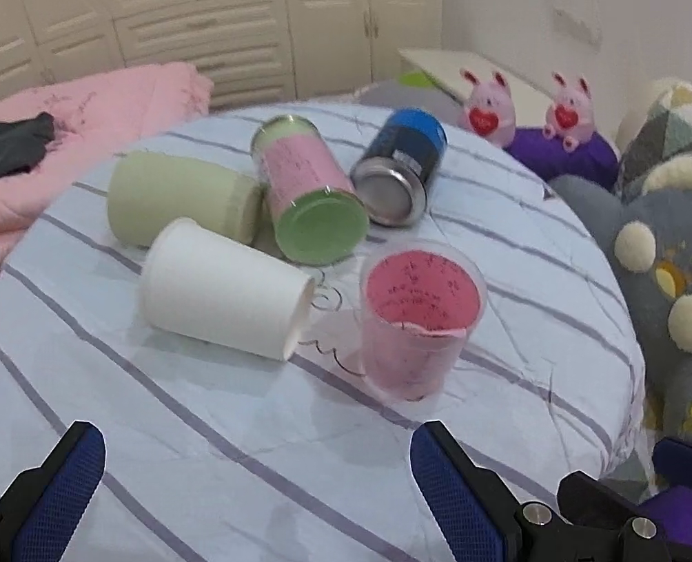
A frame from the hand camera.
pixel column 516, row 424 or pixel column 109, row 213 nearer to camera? Pixel column 516, row 424.
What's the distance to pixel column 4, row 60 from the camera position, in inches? About 51 inches.
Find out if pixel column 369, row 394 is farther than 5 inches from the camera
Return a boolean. True
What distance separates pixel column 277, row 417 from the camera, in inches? About 9 inches.
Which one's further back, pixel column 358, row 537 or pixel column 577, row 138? Pixel column 577, row 138.
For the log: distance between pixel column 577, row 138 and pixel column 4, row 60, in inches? About 87 inches.
